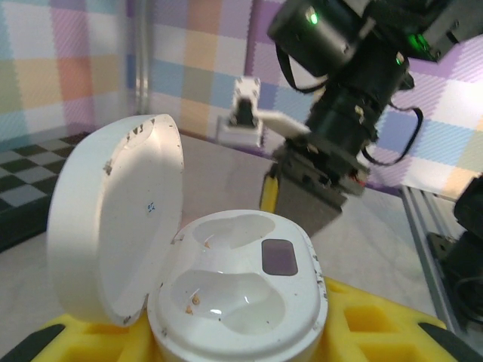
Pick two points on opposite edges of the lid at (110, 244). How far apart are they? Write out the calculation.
Real span ≈ 4.1 cm
Edge pixels: (100, 322), (128, 118)
Span in the image = √((128 - 100)² + (322 - 118)²) = 206 px
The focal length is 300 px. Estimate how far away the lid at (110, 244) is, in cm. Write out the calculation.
Distance from the camera = focal length × real span / span in the image = 300 × 4.1 / 206 = 6.0 cm
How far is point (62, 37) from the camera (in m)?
0.583
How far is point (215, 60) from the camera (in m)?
0.759
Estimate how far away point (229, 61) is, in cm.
74.8
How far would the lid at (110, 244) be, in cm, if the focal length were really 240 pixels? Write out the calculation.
Distance from the camera = focal length × real span / span in the image = 240 × 4.1 / 206 = 4.8 cm
